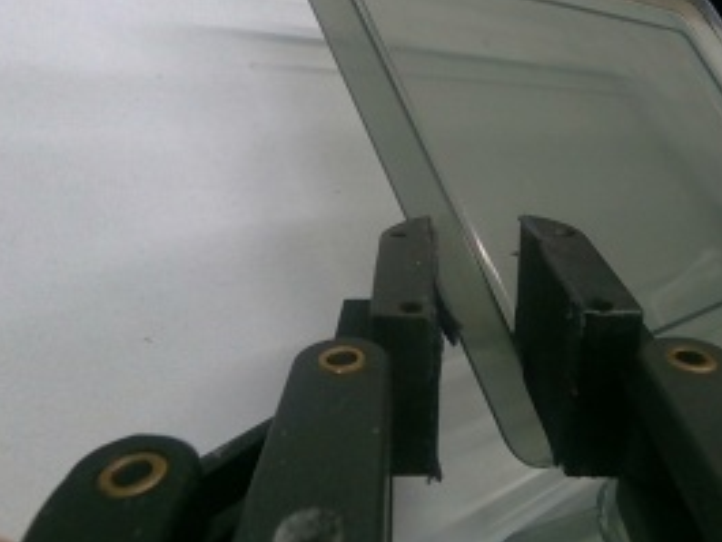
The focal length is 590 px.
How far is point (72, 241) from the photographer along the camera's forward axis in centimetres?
11.1

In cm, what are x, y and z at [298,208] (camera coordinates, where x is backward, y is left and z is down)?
(-13.7, 1.4, -1.4)

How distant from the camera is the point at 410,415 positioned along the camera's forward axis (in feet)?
0.250

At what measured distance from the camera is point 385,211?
0.150 metres

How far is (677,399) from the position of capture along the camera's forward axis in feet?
0.198

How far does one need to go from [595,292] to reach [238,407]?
2.55 inches

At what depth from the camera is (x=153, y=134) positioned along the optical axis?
13.1 centimetres

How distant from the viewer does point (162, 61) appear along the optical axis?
5.63 inches

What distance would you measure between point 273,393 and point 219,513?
50 millimetres

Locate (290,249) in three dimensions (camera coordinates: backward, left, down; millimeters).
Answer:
(-130, 15, -5)

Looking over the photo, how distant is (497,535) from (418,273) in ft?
0.203

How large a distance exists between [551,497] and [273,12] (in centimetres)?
14.7

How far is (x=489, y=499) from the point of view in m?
0.118

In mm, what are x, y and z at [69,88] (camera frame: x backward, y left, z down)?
(-128, 60, -38)

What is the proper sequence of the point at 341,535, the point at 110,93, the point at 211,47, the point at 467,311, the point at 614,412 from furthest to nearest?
the point at 211,47 > the point at 110,93 > the point at 467,311 > the point at 614,412 > the point at 341,535

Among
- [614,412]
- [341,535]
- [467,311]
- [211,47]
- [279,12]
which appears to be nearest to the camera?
[341,535]

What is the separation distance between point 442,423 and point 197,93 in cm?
9.4

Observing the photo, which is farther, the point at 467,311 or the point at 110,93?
the point at 110,93

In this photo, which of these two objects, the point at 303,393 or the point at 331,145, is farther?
the point at 331,145

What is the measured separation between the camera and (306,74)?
0.164 meters

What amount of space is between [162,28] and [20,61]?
35 millimetres

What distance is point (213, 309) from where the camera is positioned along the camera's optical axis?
0.116 metres
